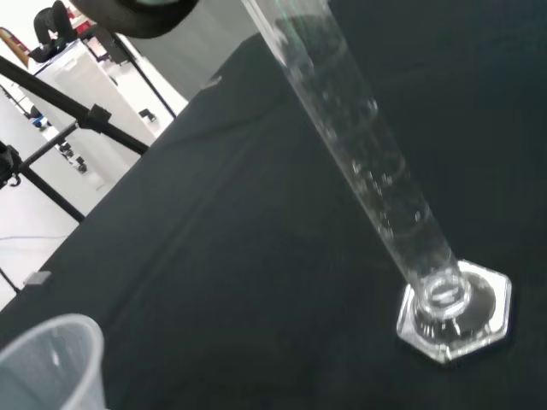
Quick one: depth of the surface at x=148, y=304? 0.459 m.
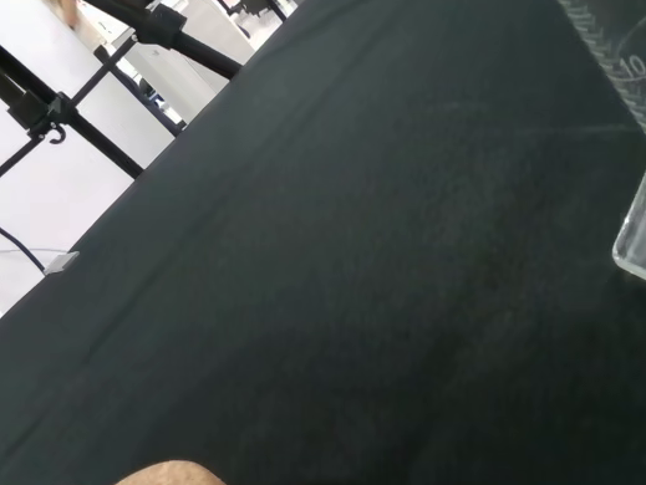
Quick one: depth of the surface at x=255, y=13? 6.843 m.
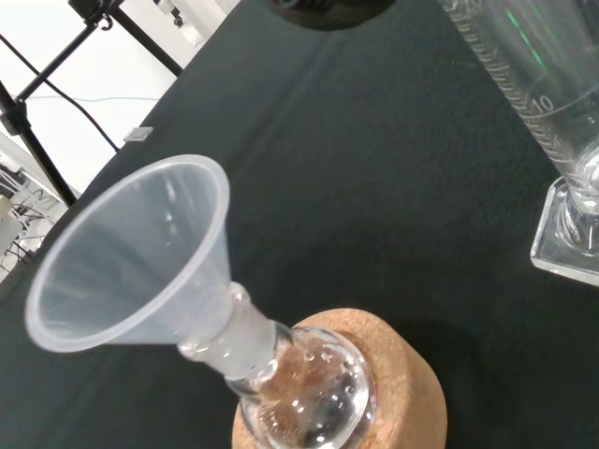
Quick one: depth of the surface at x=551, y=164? 0.259 m.
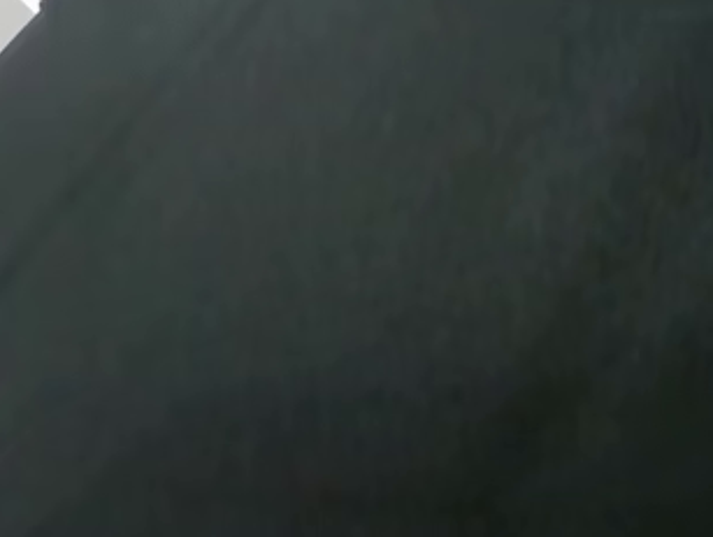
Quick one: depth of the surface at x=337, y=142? 0.313 m.
